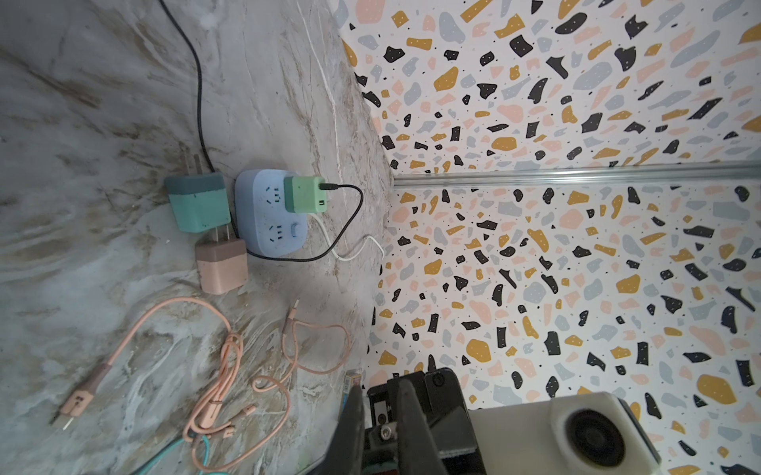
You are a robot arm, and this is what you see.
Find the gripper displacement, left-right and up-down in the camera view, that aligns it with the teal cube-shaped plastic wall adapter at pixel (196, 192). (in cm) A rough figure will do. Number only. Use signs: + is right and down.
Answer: (-15, -2)
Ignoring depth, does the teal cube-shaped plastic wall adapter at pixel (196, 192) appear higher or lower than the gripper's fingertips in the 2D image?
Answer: higher
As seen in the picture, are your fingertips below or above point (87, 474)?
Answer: above
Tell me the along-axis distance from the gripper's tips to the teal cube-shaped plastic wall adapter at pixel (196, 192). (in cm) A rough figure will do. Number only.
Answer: 16
